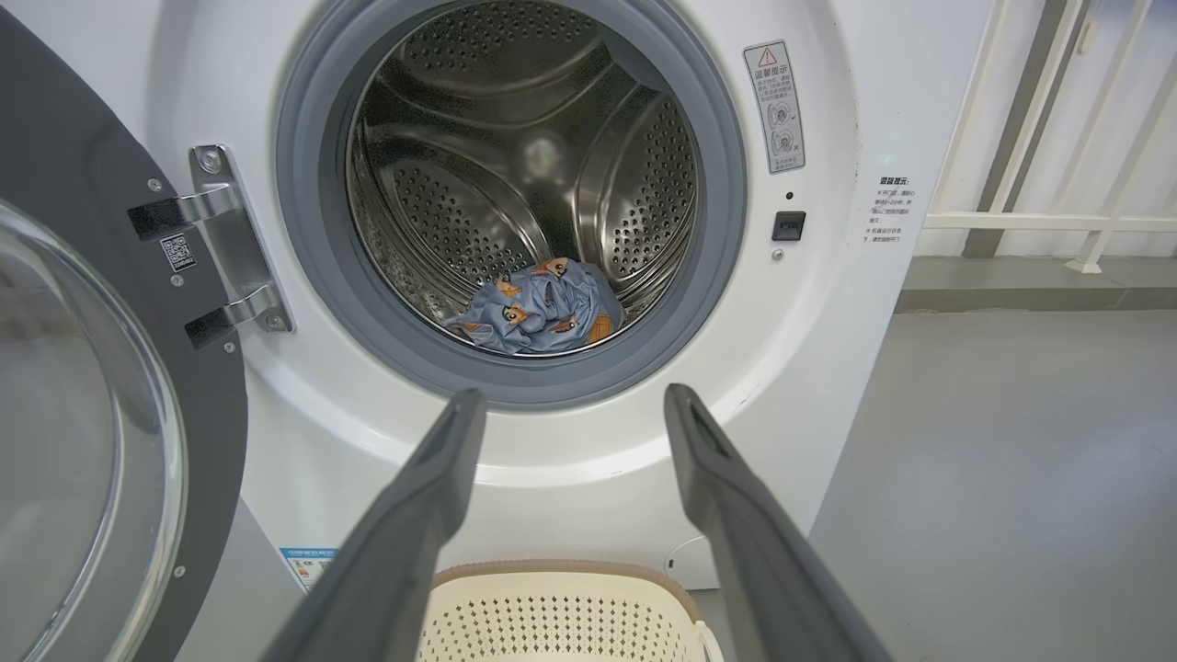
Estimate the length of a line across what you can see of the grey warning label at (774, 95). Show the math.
Actual span ≈ 8.1 cm
Opposite edges: (763, 44), (791, 170)
Span in pixels = sqrt((791 - 763)^2 + (170 - 44)^2) = 129 px
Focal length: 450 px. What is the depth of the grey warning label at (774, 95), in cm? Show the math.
Depth = focal length * actual span / span in pixels = 450 * 8.1 / 129 = 28.3 cm
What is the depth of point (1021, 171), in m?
1.140
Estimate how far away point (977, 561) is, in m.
0.551
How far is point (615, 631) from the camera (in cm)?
45.4
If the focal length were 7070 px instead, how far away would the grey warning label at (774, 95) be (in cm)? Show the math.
Depth = focal length * actual span / span in pixels = 7070 * 8.1 / 129 = 443.9 cm
